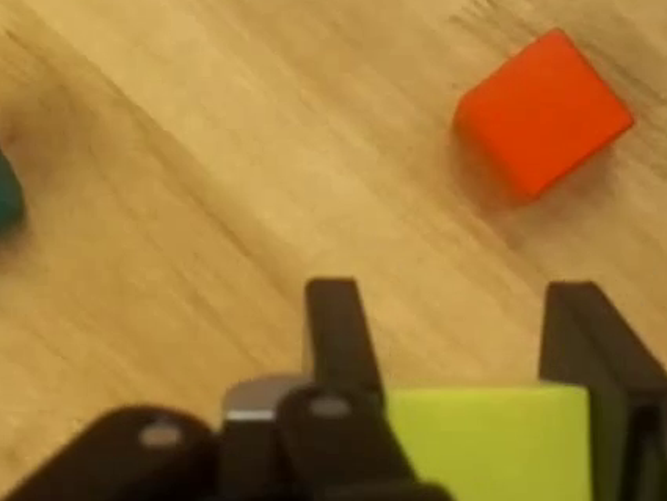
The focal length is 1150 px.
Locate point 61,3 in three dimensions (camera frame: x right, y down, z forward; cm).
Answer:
(-8.2, -7.4, 33.8)

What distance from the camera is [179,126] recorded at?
0.335 metres

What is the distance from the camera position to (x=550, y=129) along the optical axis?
30.1cm

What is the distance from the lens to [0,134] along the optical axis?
337 mm

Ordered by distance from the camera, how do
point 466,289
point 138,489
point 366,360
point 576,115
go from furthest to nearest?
point 466,289 > point 576,115 > point 366,360 > point 138,489

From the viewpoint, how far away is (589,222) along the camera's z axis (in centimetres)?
32.9

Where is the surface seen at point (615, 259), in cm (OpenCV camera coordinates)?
(7.8, 0.2, 32.8)

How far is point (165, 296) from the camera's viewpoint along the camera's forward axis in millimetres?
332

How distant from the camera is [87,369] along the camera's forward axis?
332mm

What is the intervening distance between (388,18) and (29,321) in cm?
13.7

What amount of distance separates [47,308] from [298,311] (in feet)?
0.242

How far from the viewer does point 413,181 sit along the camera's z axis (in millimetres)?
331

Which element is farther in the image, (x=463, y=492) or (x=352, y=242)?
(x=352, y=242)

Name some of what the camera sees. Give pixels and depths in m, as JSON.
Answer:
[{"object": "yellow block", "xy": [493, 470], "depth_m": 0.147}, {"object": "red-orange cube", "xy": [542, 118], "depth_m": 0.302}]

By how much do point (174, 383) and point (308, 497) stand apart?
0.749 ft

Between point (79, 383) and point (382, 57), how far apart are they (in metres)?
0.129

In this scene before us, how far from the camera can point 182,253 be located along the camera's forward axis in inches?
13.09

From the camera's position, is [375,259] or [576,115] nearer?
[576,115]
